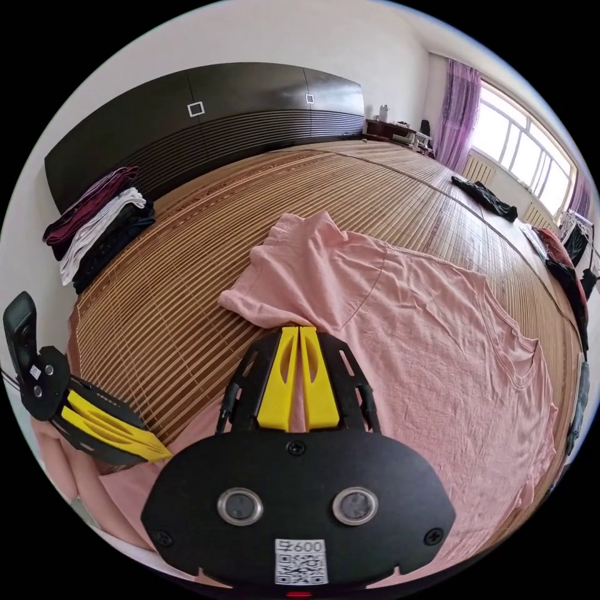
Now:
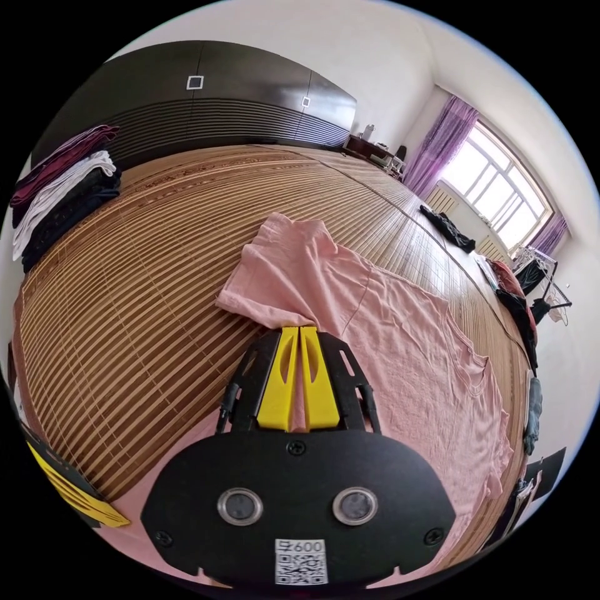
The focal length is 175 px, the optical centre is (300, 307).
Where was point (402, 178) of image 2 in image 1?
[433, 153]
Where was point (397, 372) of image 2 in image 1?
[416, 359]
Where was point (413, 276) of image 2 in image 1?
[442, 250]
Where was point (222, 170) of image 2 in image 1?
[241, 183]
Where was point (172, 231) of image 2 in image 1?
[199, 245]
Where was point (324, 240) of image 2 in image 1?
[329, 231]
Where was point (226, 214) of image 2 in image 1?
[244, 220]
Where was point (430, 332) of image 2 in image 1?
[463, 313]
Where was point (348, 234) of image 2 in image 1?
[364, 217]
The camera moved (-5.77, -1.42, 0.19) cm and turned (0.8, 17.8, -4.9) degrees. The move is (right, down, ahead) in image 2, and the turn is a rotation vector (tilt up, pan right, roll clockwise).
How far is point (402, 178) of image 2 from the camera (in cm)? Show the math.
Match in image 1: (433, 153)
Lens distortion: too large to triangulate
Estimated depth ≈ 280.3 cm
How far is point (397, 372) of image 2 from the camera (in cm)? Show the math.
Match in image 1: (416, 359)
Lens distortion: too large to triangulate
Estimated depth ≈ 20.2 cm
